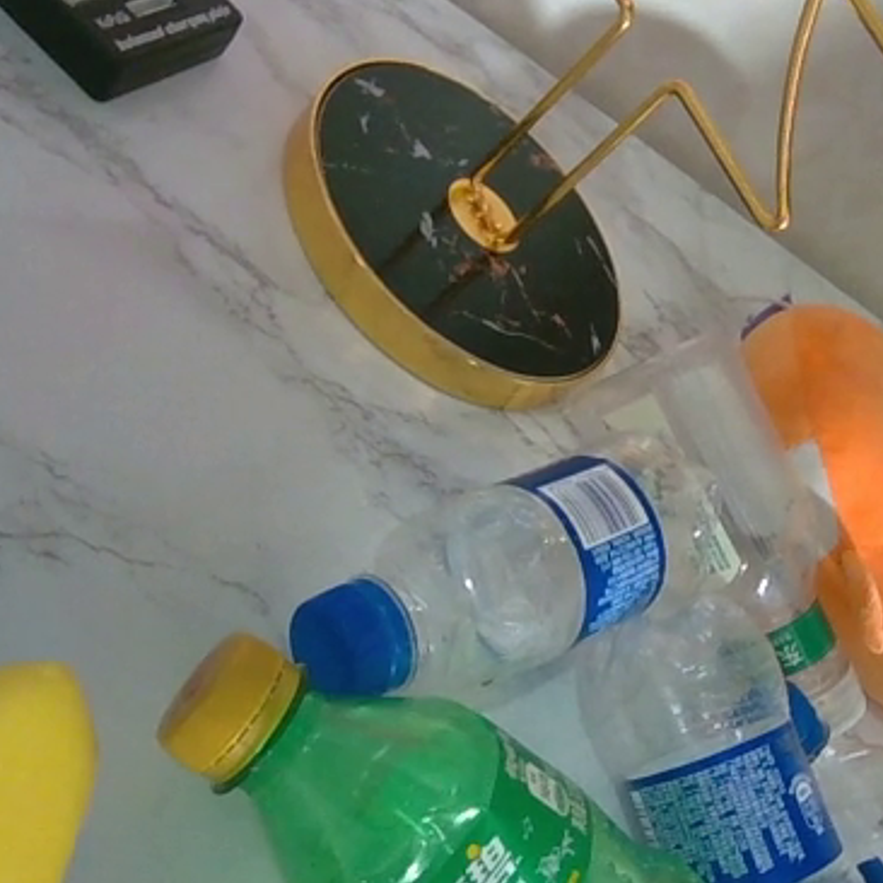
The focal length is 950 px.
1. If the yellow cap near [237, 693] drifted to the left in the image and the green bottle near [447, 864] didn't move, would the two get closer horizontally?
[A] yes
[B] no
B
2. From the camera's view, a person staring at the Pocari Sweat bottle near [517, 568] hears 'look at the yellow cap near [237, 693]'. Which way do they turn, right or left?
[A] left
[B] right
A
